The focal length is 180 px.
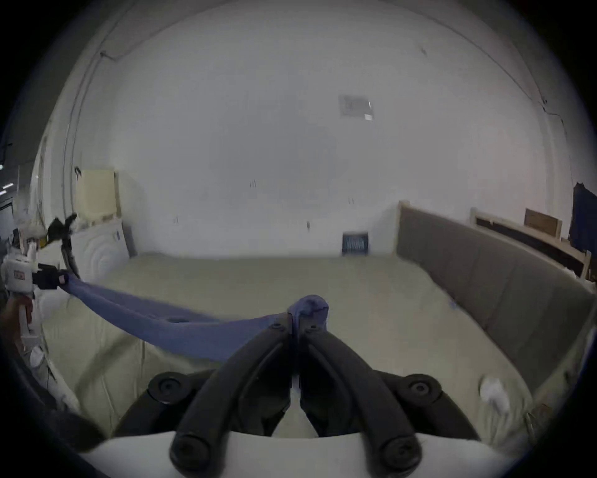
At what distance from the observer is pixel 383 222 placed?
3.543 feet

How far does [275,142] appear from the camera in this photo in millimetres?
968

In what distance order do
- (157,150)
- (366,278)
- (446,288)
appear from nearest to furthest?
(446,288) < (366,278) < (157,150)

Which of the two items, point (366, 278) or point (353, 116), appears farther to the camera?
point (353, 116)

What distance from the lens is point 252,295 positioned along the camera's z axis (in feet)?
2.222

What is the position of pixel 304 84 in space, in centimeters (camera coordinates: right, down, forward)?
(4.0, -98.4, 83.7)

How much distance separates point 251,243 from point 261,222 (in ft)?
0.530

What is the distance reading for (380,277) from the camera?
743mm

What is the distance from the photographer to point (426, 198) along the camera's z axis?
3.293 feet

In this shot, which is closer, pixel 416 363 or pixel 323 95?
pixel 416 363

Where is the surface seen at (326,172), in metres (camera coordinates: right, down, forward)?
(0.169, -0.404, 1.010)

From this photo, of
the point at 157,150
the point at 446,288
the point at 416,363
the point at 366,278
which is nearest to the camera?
the point at 416,363

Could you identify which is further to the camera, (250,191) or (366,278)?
(250,191)

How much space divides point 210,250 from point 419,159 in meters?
1.608

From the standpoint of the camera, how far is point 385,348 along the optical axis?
376 millimetres

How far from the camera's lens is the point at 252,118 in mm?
923

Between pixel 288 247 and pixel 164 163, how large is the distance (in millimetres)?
1153

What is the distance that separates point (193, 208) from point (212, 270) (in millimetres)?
519

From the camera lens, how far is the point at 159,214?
1.134m

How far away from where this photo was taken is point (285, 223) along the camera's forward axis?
111.5 centimetres

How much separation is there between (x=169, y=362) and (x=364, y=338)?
1.811 feet

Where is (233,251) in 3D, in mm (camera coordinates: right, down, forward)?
(-454, 83, 1187)

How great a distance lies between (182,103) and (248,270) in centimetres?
134.6
